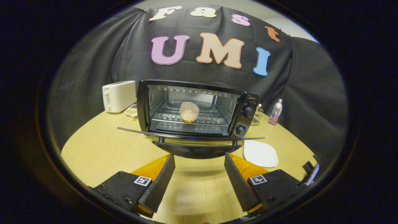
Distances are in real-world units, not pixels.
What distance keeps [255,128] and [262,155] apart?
0.759 ft

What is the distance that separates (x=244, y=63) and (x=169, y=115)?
70.5 cm

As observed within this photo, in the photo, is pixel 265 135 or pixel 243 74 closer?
pixel 265 135

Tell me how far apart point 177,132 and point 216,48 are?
2.301ft

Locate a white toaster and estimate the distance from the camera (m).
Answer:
[119,96], 0.369 m

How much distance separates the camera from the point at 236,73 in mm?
674

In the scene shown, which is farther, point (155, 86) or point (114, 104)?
point (114, 104)

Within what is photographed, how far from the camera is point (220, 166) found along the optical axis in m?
0.23

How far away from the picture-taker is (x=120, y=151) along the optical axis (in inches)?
7.99

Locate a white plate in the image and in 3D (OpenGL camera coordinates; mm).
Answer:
[261,153], at (202, -144, -279)

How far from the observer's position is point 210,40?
53.9 cm

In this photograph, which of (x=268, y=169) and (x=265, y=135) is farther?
(x=265, y=135)

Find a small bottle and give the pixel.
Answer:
[275,112]

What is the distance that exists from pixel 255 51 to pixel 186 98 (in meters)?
0.75

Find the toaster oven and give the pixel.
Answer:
(199, 109)

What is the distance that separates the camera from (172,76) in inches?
25.78

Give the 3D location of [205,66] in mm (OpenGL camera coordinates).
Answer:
(30, 398, -640)

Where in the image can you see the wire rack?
(209, 117)

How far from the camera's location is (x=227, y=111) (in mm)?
340

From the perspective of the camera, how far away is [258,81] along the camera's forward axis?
712 mm

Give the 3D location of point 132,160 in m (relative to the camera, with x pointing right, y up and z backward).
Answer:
(-0.177, -0.129, -0.192)

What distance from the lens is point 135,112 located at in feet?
1.38
